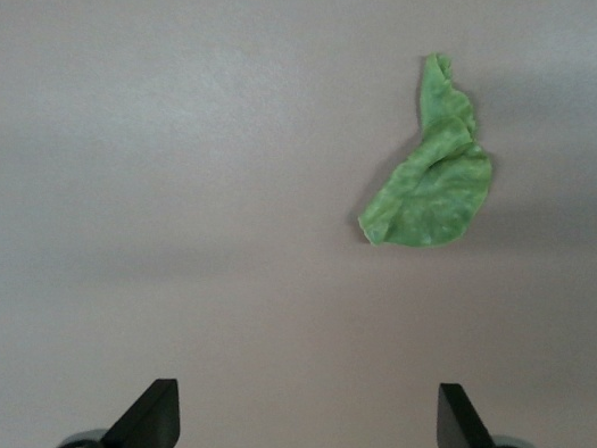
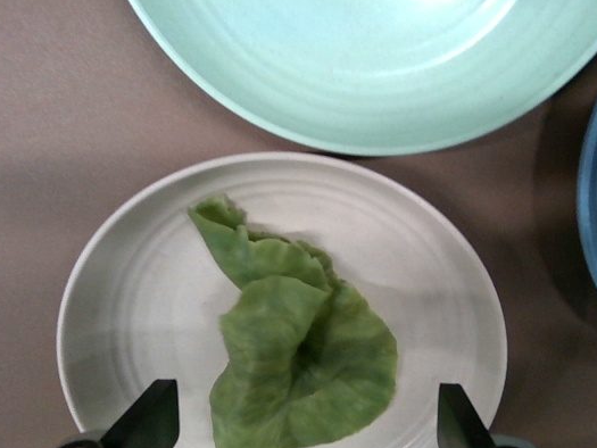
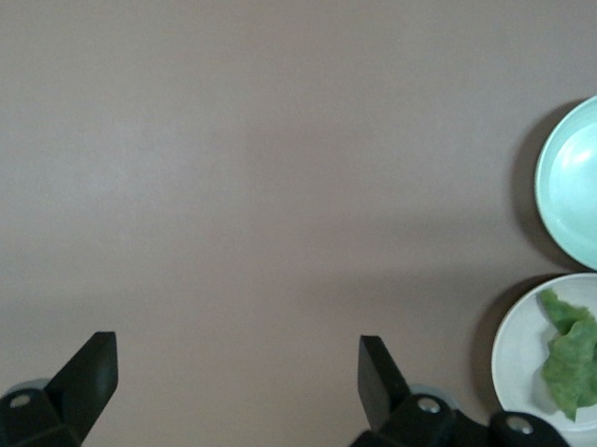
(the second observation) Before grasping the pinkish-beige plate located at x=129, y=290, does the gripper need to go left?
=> Yes
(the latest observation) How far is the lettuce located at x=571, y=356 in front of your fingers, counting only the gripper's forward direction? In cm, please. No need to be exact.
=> 26
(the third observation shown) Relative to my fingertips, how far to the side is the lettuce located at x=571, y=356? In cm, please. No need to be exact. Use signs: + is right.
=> 33
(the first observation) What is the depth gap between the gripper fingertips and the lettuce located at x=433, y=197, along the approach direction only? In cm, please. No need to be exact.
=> 18
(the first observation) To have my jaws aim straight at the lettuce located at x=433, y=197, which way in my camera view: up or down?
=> up
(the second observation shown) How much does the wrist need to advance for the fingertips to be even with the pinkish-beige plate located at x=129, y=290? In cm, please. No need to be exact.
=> 4
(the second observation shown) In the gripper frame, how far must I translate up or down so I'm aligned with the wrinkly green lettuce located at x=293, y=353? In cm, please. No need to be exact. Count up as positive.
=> 1
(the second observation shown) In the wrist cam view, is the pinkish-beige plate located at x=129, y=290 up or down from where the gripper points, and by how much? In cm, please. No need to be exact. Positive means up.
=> 4
